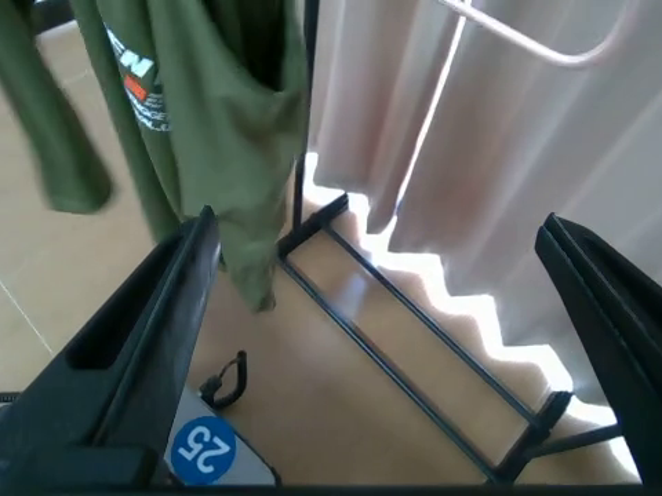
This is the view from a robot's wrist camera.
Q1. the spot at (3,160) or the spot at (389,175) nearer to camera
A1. the spot at (389,175)

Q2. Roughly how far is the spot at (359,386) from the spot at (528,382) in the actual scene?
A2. around 396 millimeters

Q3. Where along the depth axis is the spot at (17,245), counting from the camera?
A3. around 1097 millimeters

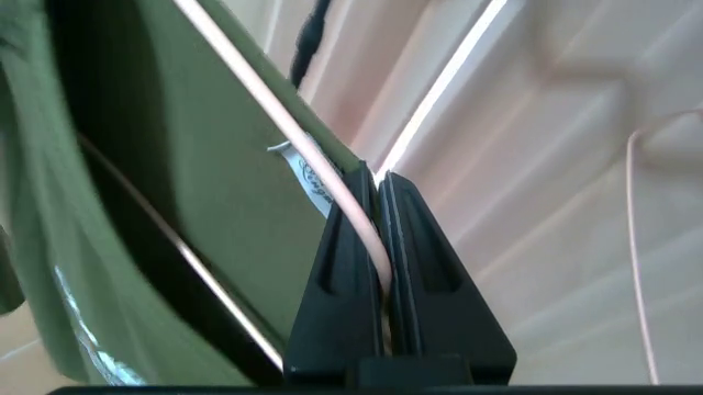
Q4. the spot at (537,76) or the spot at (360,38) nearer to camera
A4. the spot at (537,76)

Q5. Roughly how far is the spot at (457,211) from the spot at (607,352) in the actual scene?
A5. around 355 millimeters

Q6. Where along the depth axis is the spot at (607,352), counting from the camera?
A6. around 623 millimeters

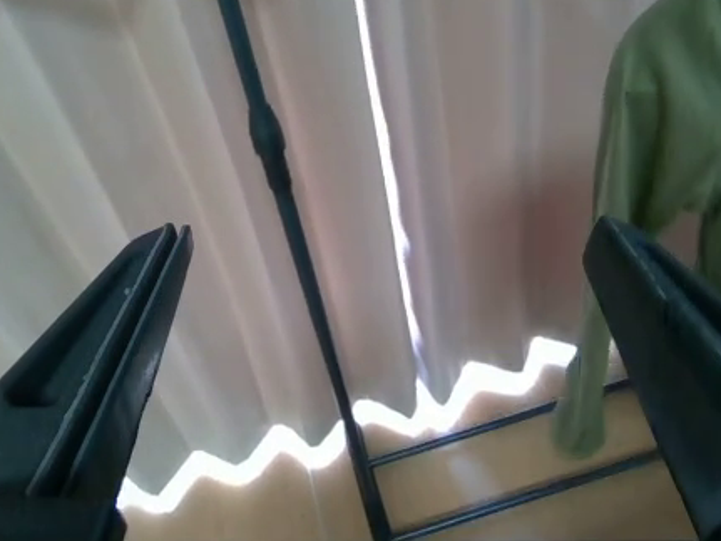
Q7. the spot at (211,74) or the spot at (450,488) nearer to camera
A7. the spot at (211,74)

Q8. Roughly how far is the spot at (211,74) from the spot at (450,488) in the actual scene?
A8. around 869 millimeters

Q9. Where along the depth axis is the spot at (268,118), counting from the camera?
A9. around 554 millimeters

